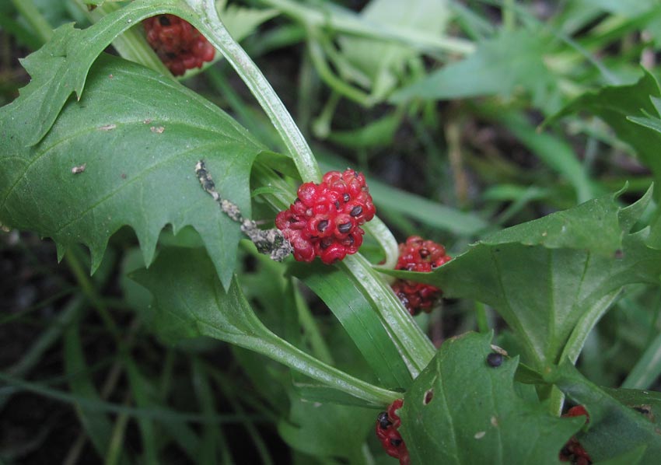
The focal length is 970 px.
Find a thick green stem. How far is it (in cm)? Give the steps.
Position in the image: (309, 366)
Opposite edges: (203, 330), (393, 400)
Apparent size = √((393 − 203)² + (400 − 330)²) = 202 px
Real size ≈ 2.7 cm
Distance from the camera = focal length × real size / apparent size = 970 × 2.7 / 202 = 13.0 cm
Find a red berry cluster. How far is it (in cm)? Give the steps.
Position in the image: (327, 217)
Opposite edges: (294, 250), (364, 181)
Apparent size = √((364 − 294)² + (250 − 181)²) = 98 px
Real size ≈ 1.3 cm
Distance from the camera = focal length × real size / apparent size = 970 × 1.3 / 98 = 12.9 cm
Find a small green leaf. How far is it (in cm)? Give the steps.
Position in the image: (230, 317)
Opposite edges: (139, 270), (382, 403)
Apparent size = √((382 − 139)² + (403 − 270)²) = 277 px
Real size ≈ 3.8 cm
Distance from the camera = focal length × real size / apparent size = 970 × 3.8 / 277 = 13.3 cm
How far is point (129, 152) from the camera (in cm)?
12.2
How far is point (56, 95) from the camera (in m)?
0.12
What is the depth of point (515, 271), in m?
0.13
